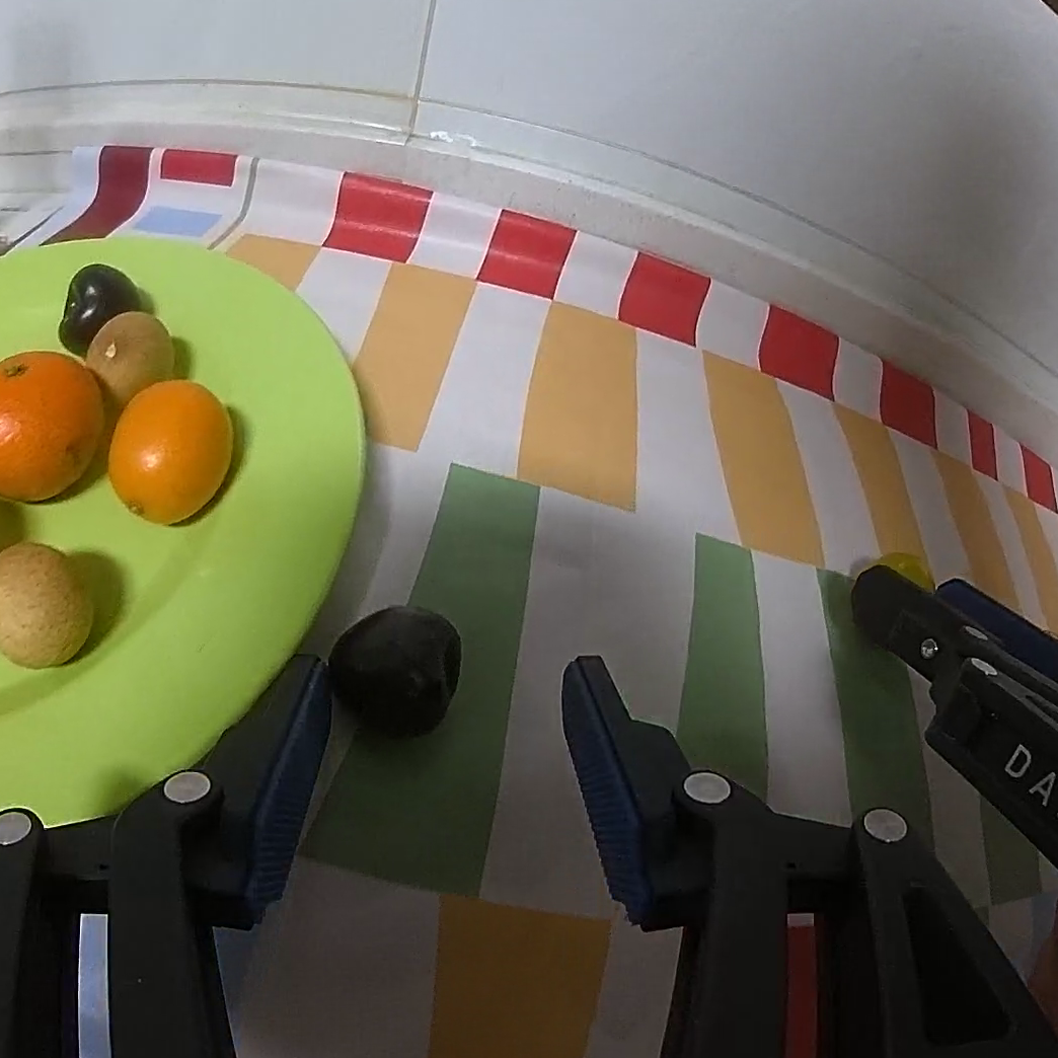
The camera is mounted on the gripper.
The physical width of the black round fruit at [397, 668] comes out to 25 millimetres.
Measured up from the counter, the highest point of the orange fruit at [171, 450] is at 33 millimetres.
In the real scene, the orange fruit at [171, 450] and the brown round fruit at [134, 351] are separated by 46 millimetres, point to point.
